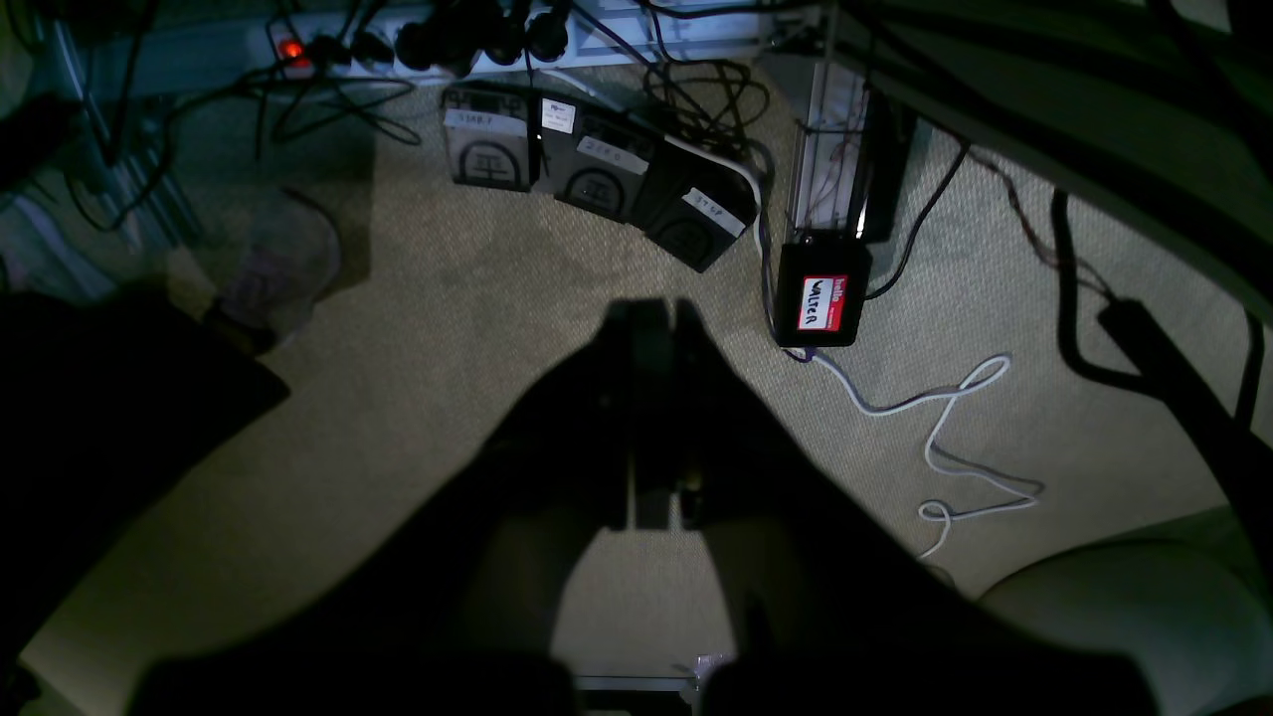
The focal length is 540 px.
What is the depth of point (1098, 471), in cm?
95.8
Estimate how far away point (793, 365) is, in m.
0.85
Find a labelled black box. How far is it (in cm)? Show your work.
Pixel: (820, 299)
Opposite edges: (816, 347), (828, 232)
Apparent size = √((828 - 816)² + (347 - 232)²) = 116 px
Actual size ≈ 14.5 cm
Depth = focal length × actual size / apparent size = 540 × 14.5 / 116 = 67.5 cm
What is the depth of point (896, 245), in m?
0.74
